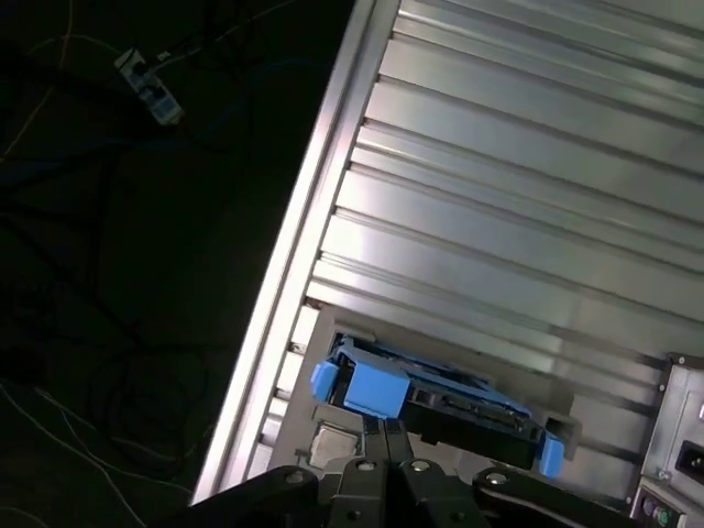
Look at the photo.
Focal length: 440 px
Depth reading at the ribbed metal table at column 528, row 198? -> 36.5 centimetres
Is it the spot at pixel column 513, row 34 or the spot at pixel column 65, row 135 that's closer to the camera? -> the spot at pixel column 513, row 34
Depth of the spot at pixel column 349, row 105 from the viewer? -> 37.1 centimetres
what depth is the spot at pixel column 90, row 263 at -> 120.2 centimetres
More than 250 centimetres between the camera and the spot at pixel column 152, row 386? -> no
